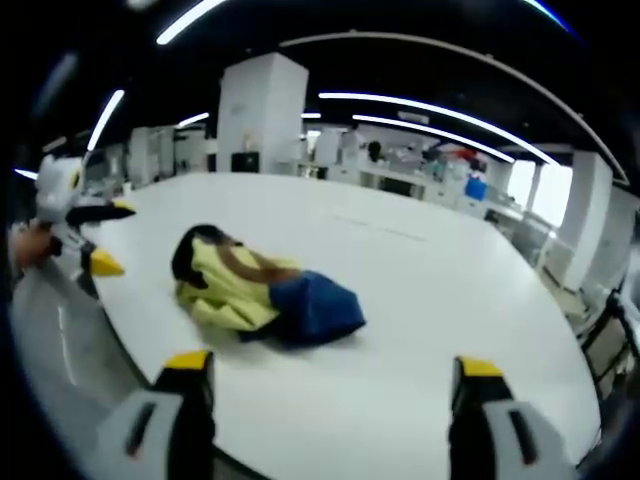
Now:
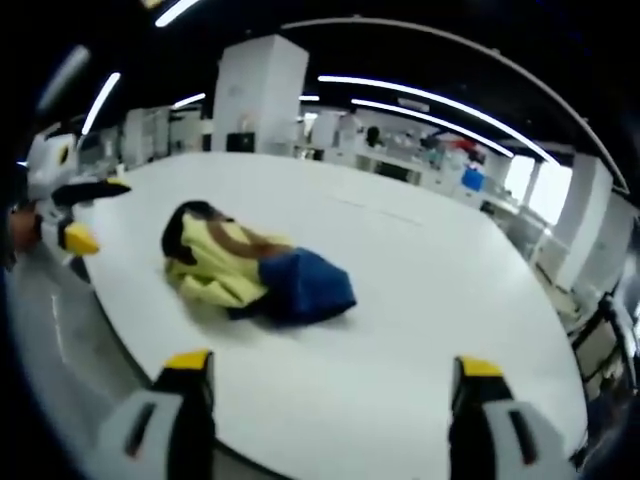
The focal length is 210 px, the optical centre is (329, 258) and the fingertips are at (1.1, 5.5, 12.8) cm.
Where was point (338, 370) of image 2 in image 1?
[348, 389]
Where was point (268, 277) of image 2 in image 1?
[279, 301]
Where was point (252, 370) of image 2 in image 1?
[264, 390]
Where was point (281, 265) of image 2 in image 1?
[292, 290]
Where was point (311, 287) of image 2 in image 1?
[321, 311]
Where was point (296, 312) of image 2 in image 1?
[307, 335]
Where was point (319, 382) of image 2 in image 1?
[330, 401]
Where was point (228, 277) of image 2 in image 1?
[239, 301]
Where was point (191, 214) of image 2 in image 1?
[201, 239]
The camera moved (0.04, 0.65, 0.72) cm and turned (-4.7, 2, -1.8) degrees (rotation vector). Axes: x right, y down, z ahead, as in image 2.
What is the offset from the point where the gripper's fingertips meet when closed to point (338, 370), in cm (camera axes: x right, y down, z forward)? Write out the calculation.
Same point in image 1: (348, 389)
Lens distortion: too large to triangulate
Depth by eye ~ 18.2 cm
Right of the camera ~ 0.9 cm
Down from the camera ~ 10.8 cm
From the fingertips = (right, down, depth) - fingertips = (0.9, 10.8, 18.2) - (1.1, 5.5, 12.8) = (-0.2, 5.3, 5.4) cm
Would the fingertips close on that exact spot? no
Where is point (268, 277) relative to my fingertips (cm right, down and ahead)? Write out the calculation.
Same point in image 1: (279, 301)
Lens distortion: small
Without the rotation = (279, 301) rotated by (4.7, -2, 1.8) degrees = (271, 282)
Shift in y = 282 - 277 = 5 px, too small to triangulate
Depth by eye ~ 19.9 cm
Right of the camera ~ -6.0 cm
Down from the camera ~ 1.8 cm
From the fingertips = (right, down, depth) - fingertips = (-6.0, 1.8, 19.9) - (1.1, 5.5, 12.8) = (-7.1, -3.7, 7.1) cm
Would the fingertips close on that exact spot? no
